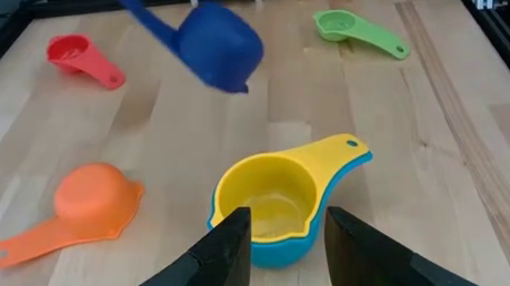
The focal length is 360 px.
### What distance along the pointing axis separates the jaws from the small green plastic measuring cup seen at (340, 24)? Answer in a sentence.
The approach depth from the fingertips to the small green plastic measuring cup seen at (340, 24) is about 0.418 m.

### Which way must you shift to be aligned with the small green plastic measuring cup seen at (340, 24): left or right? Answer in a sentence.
Measured against the claw, the small green plastic measuring cup seen at (340, 24) lies right.

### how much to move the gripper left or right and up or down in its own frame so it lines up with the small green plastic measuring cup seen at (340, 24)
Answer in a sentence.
To line the gripper up with the small green plastic measuring cup seen at (340, 24) in its own frame, it should move 0.106 m right and 0.060 m up.

